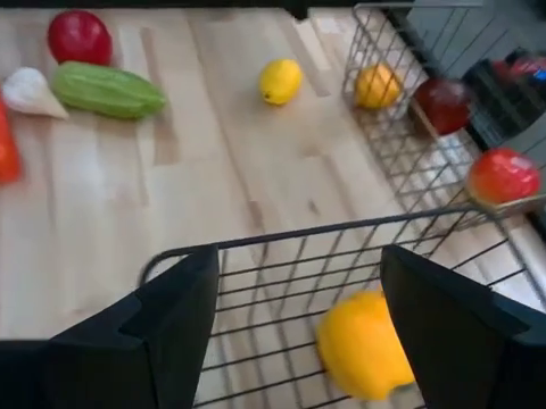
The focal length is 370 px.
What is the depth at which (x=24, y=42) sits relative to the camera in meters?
0.455

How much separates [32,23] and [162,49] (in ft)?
0.541

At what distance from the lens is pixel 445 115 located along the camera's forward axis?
0.461m

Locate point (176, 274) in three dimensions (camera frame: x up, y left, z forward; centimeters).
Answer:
(-1.6, 2.2, 8.5)

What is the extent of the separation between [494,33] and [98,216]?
276.7 centimetres

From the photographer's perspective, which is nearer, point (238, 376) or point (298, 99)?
point (238, 376)

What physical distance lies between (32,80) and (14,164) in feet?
0.312

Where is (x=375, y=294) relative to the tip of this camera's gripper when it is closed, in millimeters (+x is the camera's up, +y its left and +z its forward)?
(-59, -76, 206)

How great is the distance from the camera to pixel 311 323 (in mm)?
352

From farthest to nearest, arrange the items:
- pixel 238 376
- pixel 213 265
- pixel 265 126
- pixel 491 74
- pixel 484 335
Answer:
pixel 491 74 > pixel 265 126 > pixel 238 376 > pixel 213 265 > pixel 484 335

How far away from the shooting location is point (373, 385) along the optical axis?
280mm

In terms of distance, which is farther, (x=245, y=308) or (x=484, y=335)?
(x=245, y=308)

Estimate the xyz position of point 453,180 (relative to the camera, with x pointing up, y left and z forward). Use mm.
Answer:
(32, -236, 484)

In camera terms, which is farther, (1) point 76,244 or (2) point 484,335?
(1) point 76,244

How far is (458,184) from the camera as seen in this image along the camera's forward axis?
0.483 metres

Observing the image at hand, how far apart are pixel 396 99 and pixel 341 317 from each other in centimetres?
32.3

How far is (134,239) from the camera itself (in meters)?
0.358

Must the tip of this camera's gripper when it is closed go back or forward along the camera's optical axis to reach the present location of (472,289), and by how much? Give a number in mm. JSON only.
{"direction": "back", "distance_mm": 32}

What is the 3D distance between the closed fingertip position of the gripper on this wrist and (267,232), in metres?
0.283

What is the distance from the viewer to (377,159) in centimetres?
47.4

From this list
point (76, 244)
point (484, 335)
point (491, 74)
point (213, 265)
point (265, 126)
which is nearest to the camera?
point (484, 335)

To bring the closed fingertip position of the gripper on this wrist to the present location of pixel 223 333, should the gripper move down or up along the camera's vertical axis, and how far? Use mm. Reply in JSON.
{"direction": "down", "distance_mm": 96}

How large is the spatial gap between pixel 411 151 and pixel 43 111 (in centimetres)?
44.0

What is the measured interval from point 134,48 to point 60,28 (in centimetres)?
9.7

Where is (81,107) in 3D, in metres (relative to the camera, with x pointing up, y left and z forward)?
(0.107, 0.212, 0.408)

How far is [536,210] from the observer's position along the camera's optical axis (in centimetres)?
46.2

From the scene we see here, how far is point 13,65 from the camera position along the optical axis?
43.4 centimetres
